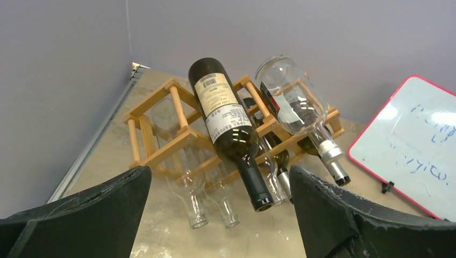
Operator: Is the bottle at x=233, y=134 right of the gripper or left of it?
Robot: The answer is right.
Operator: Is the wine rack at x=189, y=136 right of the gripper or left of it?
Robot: The answer is left.
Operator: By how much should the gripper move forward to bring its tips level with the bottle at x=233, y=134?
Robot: 14.5 centimeters from the fingertips.
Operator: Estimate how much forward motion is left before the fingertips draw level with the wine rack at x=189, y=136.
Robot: I'd say 14.3 centimeters.
